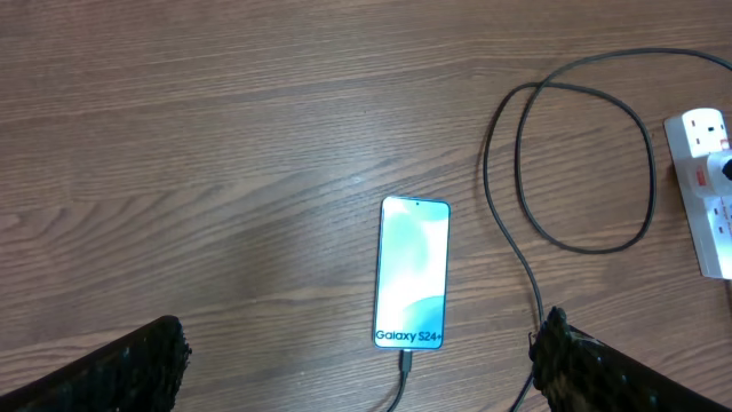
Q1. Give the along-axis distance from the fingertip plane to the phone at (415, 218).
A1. around 28.2 centimeters

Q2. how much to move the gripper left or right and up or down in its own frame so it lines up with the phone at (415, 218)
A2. right 5.2 centimeters; down 11.4 centimeters

